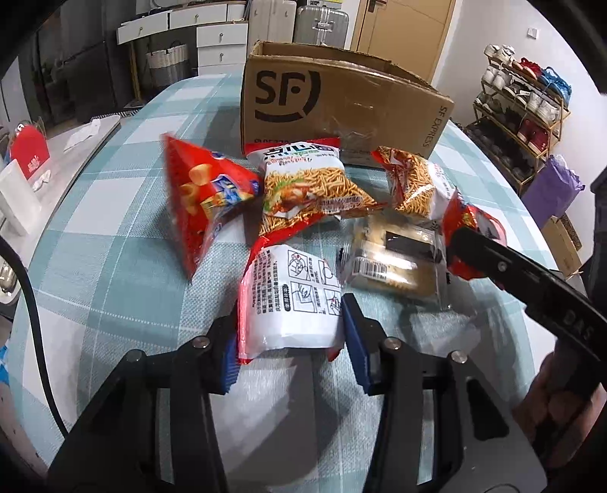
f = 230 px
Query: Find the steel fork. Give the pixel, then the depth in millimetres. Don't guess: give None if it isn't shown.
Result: None
Query: Where in the image do you see an open SF cardboard box, and how far from the camera (in millimetres)? Don't guess: give None if it isn't shown.
Result: (342, 106), 181 millimetres
Query: Estimate how far pixel (412, 337) lies from pixel (301, 160) in the physical scene. In millimetres, please.
Result: It's about 136 millimetres.
Query: Estimate the distance from the camera to pixel (306, 94). In millimetres, please.
Result: About 171 millimetres from the camera.
Query: I'm trying to figure out if pixel (370, 169) or the red crisp bag near (201, 197) is closer to the camera. Which? Don't guess: give None if it isn't shown.
Result: the red crisp bag near (201, 197)
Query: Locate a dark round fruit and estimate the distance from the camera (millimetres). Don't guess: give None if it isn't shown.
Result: None
